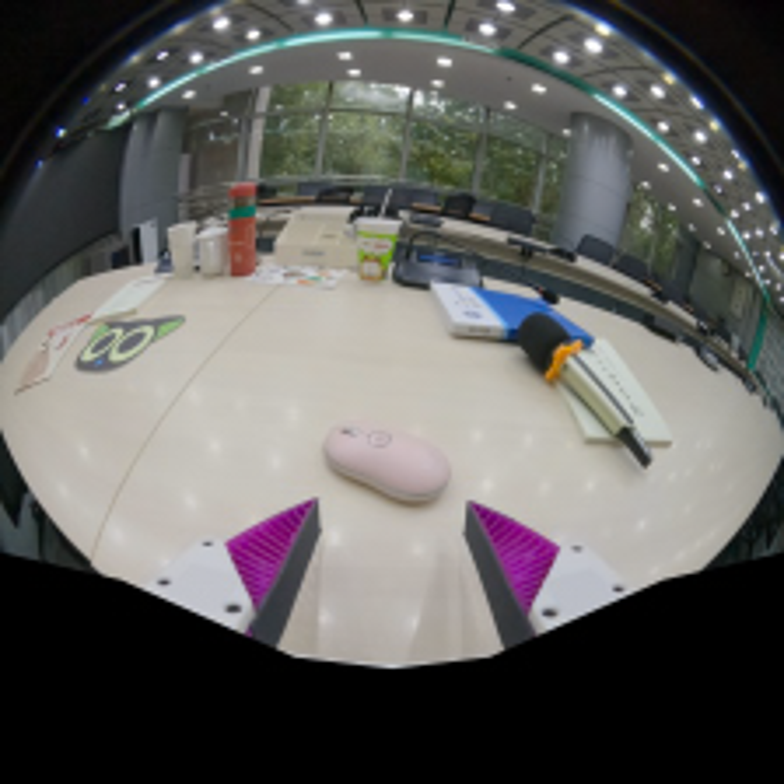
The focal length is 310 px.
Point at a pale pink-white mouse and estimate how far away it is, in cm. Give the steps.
Pixel: (386, 463)
Opposite edges: (324, 441), (446, 482)
Size in pixels = sqrt((446 - 324)^2 + (482 - 441)^2) = 129 px
Real size ≈ 10.4 cm
Depth = focal length * real size / size in pixels = 310 * 10.4 / 129 = 25.0 cm
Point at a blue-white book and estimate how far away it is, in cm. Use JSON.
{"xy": [467, 309], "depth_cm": 49.7}
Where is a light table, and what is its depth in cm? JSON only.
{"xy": [246, 386], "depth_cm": 31.5}
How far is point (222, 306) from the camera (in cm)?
47.3
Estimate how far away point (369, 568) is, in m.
0.18
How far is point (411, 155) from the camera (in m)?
3.95
